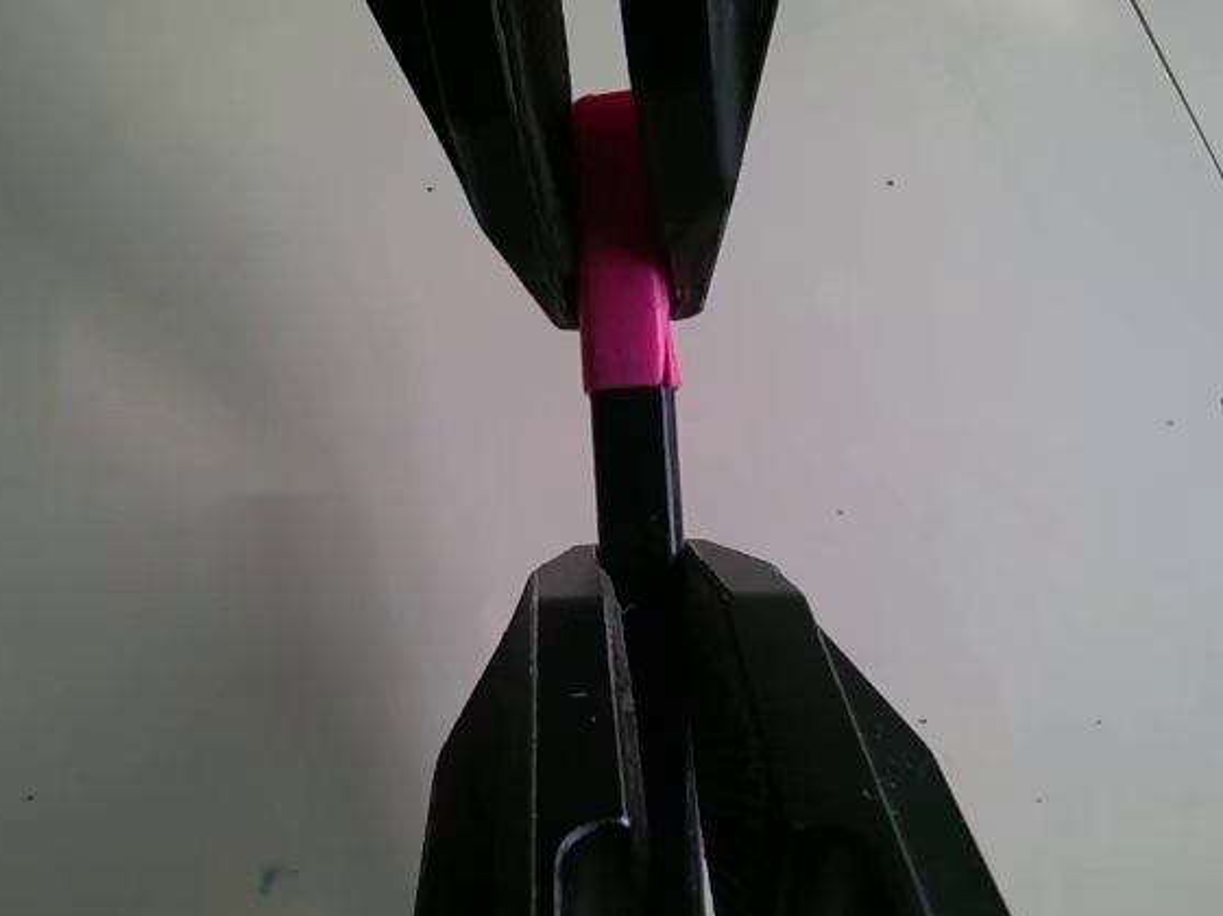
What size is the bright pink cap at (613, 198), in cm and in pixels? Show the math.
True span: about 3.1 cm
Edges: (603, 94), (633, 387)
Span in pixels = sqrt((633 - 603)^2 + (387 - 94)^2) = 295 px
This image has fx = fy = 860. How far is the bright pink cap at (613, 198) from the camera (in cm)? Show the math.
Distance from the camera = focal length * true span / span in pixels = 860 * 3.1 / 295 = 9.0 cm
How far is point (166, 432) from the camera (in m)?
0.137
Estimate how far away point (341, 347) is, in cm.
14.4
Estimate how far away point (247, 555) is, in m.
0.132
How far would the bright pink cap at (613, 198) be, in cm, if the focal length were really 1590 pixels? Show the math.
Distance from the camera = focal length * true span / span in pixels = 1590 * 3.1 / 295 = 16.7 cm
